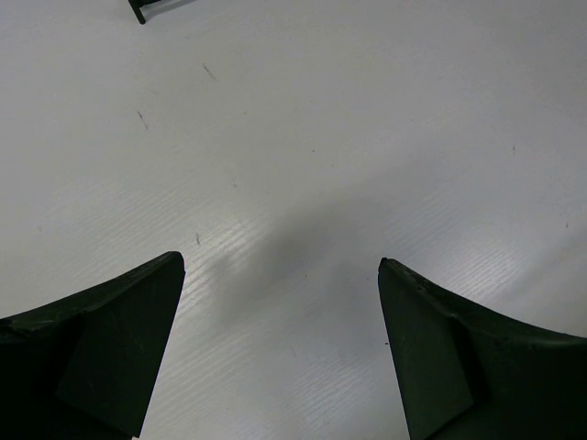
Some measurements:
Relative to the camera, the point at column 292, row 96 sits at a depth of 29.0 cm.
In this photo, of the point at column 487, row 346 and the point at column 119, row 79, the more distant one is the point at column 119, row 79.
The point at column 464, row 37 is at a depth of 31.1 cm.
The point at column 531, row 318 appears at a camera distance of 29.1 cm.
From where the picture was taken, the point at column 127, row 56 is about 28.0 cm away.
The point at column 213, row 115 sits 28.2 cm from the camera.
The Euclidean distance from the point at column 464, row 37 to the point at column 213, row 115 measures 22.8 cm.
